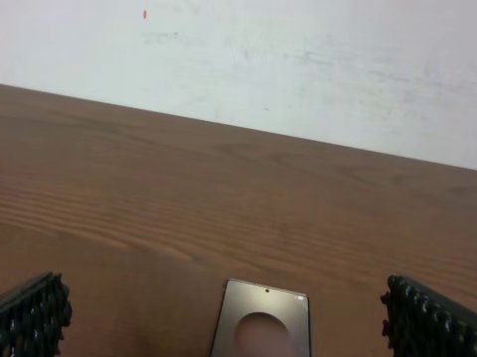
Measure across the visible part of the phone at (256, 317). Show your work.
Actual size ≈ 8.1 cm
Edges: (218, 317), (309, 317)
Size in pixels = 309 − 218 = 91 px
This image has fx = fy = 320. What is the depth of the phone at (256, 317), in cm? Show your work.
Depth = focal length × actual size / size in pixels = 320 × 8.1 / 91 = 28.5 cm
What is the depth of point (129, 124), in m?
0.545
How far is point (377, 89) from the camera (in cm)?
56.3
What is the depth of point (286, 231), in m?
0.377
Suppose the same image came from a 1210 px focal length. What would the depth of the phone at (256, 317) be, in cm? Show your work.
Depth = focal length × actual size / size in pixels = 1210 × 8.1 / 91 = 107.7 cm
